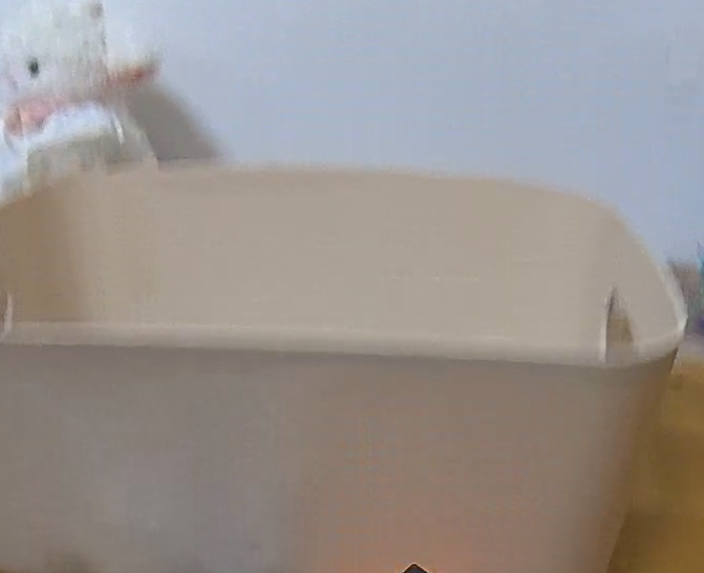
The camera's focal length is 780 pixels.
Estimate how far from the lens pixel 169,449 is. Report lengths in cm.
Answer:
Roughly 22.2 centimetres.
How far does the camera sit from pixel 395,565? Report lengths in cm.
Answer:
About 23.1 centimetres.
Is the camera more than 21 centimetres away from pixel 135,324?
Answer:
yes
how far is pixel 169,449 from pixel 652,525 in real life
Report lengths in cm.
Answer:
Around 21.3 centimetres.
